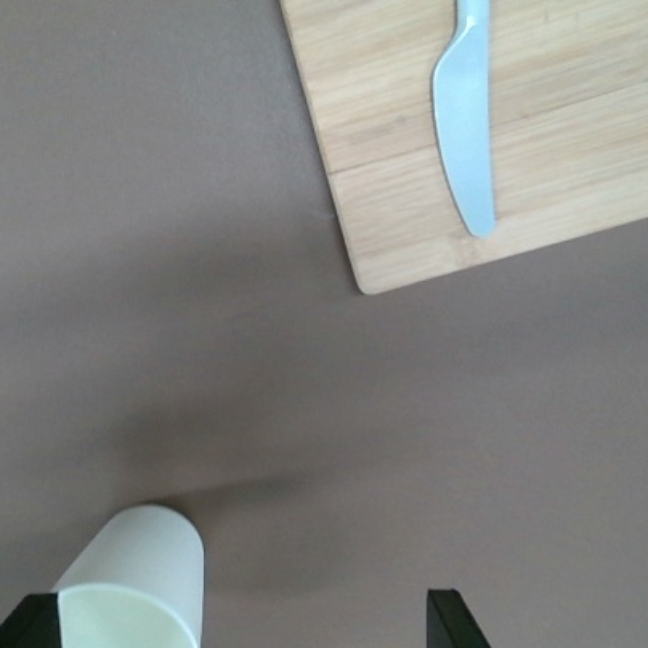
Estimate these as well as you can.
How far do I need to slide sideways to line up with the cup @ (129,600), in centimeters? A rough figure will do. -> 6 centimeters to the left or so.
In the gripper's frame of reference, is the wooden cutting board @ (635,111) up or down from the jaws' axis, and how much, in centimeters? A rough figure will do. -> Shift 16 centimeters up.
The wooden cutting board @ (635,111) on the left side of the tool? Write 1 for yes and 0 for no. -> 0
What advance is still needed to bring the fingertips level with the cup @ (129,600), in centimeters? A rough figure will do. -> Close to 11 centimeters.
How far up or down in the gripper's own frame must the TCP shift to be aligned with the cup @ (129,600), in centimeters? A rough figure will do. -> Shift 5 centimeters down.
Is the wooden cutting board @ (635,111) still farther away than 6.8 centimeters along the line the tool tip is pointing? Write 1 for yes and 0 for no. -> 1
